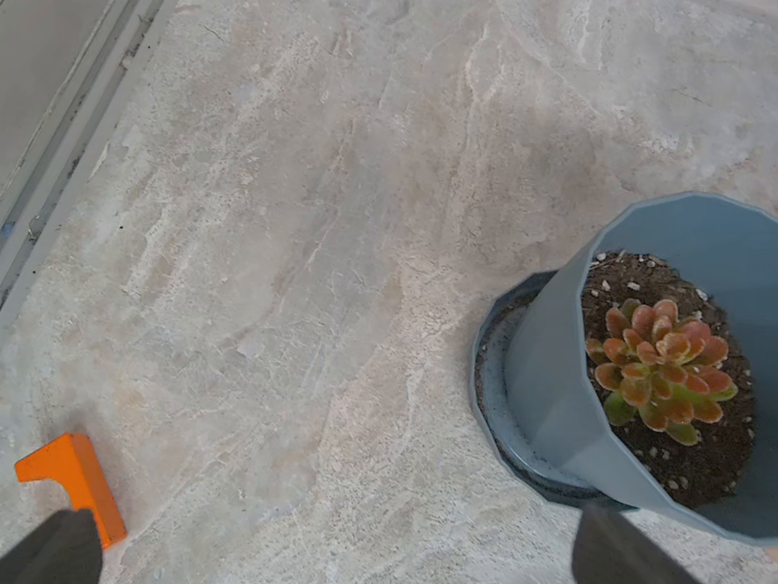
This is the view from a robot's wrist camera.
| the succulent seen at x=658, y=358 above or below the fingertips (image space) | above |
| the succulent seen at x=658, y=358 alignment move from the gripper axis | 6.0 inches to the right, 3.1 inches down |
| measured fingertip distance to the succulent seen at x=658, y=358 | 8.6 inches |
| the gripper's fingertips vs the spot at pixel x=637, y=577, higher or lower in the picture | higher |
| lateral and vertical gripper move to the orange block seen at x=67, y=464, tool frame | 5.5 inches to the left, 5.5 inches down |
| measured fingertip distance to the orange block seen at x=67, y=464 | 9.3 inches |
